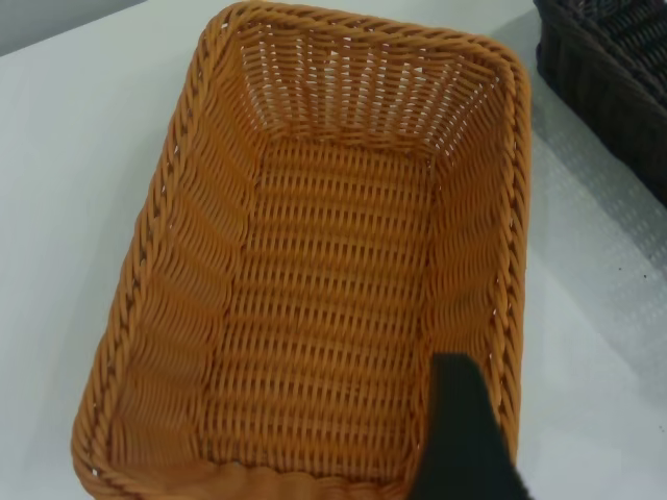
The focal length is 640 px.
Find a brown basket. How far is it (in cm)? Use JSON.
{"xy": [331, 223], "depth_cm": 43.0}
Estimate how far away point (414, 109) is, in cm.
43.6
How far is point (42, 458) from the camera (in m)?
0.38
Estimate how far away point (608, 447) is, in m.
0.39
